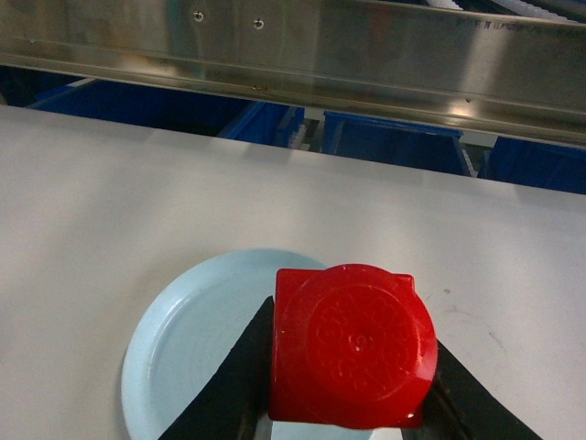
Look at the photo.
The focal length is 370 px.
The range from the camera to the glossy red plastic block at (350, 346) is 65 millimetres.
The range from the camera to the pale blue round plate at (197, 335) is 280 millimetres.
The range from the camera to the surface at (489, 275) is 338 millimetres.
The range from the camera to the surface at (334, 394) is 61 millimetres.
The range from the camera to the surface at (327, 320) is 67 millimetres.
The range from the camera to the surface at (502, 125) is 351 millimetres.
